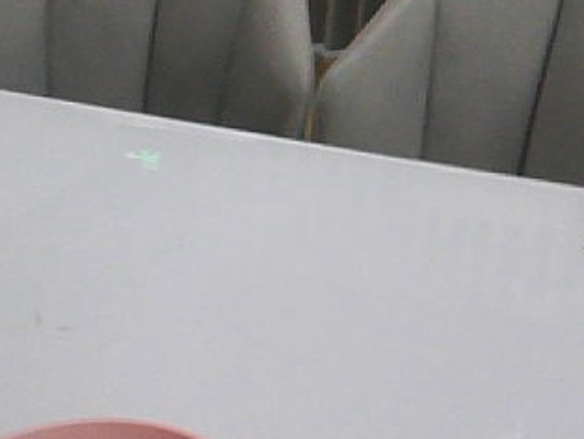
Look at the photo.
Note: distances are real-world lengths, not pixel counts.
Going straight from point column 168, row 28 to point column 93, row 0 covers 102 mm.
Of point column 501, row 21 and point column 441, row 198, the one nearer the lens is point column 441, row 198.
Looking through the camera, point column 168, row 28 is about 1229 mm away.
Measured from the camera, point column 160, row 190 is 771 mm away.
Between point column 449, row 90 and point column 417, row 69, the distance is 47 mm.
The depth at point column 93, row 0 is 1228 mm.
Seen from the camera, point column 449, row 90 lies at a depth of 1133 mm.
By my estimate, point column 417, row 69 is 1124 mm from the camera.
